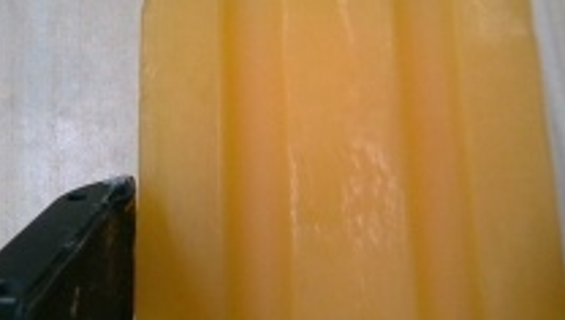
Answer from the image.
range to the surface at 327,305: 9.5 cm
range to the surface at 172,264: 8.4 cm
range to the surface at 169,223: 9.0 cm
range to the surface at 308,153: 10.0 cm
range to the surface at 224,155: 10.2 cm
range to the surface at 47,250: 7.2 cm
